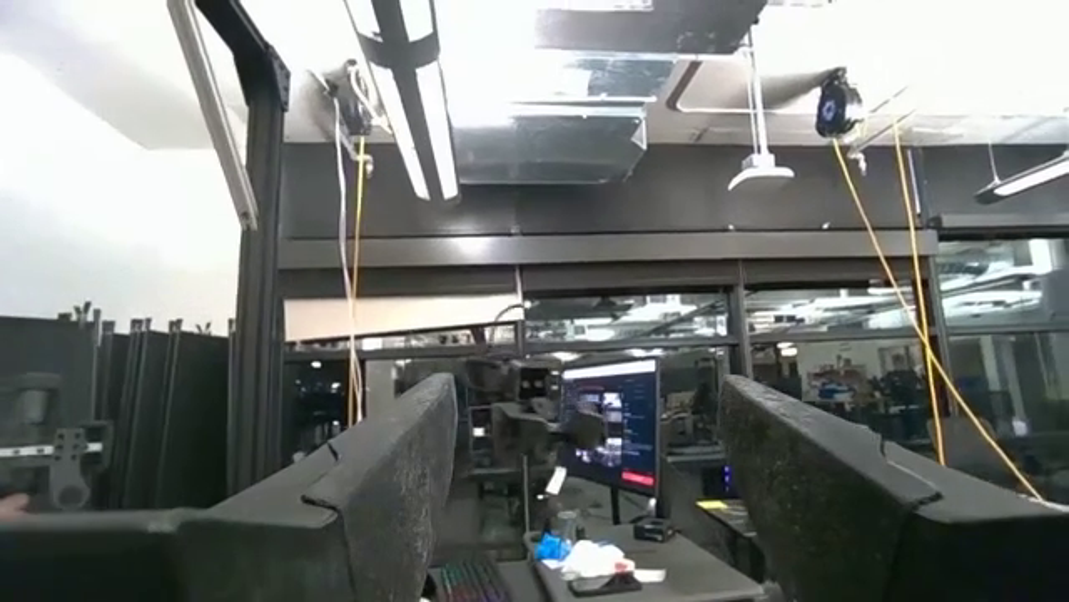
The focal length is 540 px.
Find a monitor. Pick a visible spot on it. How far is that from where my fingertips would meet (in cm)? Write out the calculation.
Where the fingertips would meet: pixel (597, 392), depth ≈ 10.9 cm
Monitor: pixel (610, 390), depth ≈ 140.6 cm
Ahead = object depth - fingertip depth = 140.6 - 10.9 = 129.7 cm
Right of the fingertips ≈ 16.0 cm
Down from the fingertips ≈ 21.5 cm
Distance = sqrt(ahead^2 + right^2 + down^2) = sqrt(129.7^2 + 16.0^2 + 21.5^2) = 132.4 cm
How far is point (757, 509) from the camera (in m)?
0.089
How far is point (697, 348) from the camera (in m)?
3.714
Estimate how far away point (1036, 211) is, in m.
3.953
